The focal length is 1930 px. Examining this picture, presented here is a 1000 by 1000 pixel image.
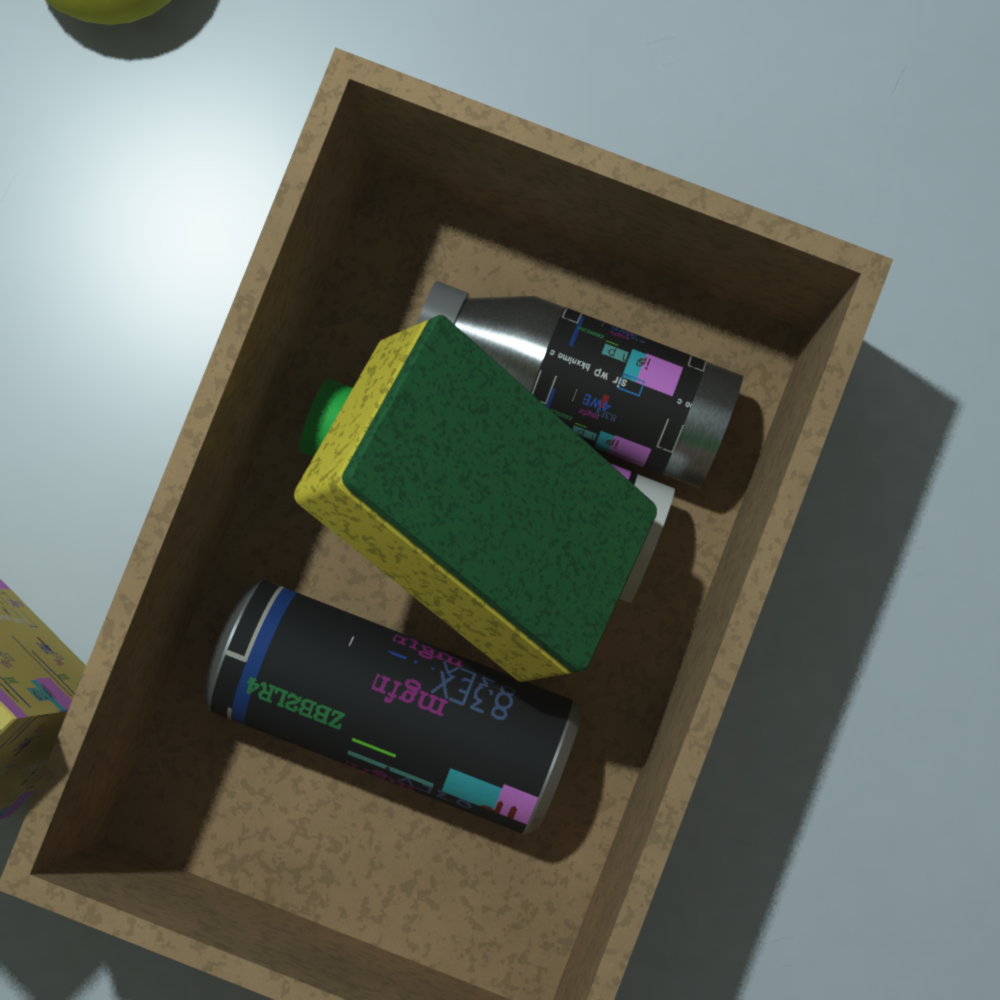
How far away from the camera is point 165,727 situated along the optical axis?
748 millimetres

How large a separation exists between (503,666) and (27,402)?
230mm

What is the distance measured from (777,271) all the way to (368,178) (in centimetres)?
17.7

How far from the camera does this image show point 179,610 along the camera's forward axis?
0.716 m

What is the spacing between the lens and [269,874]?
0.744 m

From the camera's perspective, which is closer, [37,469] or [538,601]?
[538,601]

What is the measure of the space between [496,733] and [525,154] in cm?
20.6

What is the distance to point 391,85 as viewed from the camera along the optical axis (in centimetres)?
64.8

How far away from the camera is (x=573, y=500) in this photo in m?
0.657

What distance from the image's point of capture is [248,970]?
626 mm

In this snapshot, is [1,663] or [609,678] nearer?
[1,663]

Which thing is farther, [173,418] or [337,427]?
[173,418]

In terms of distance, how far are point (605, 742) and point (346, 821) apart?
0.343 ft

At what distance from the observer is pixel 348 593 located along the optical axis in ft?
2.466

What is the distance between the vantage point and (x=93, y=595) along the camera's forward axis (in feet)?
2.477

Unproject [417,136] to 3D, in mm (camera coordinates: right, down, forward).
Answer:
(-30, -130, 690)

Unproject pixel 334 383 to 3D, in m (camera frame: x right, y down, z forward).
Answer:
(-0.062, -0.044, 0.728)
